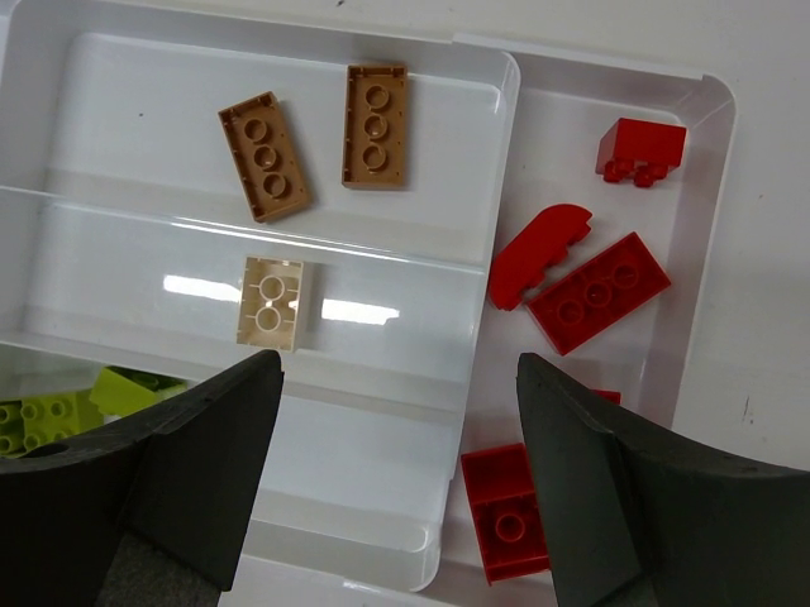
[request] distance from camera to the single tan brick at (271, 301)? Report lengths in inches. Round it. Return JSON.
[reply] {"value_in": 10}
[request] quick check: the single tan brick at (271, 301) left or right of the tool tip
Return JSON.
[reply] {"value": "left"}
